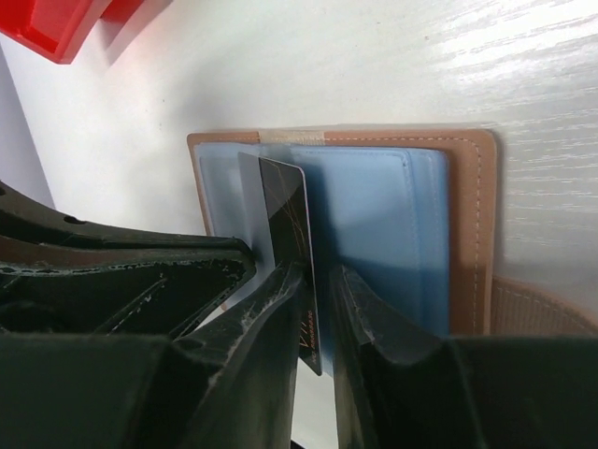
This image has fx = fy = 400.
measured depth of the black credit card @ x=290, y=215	156mm.
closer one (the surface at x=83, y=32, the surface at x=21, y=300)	The surface at x=21, y=300.
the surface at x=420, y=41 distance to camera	108mm.
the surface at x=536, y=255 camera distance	99mm.
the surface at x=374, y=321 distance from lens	88mm.
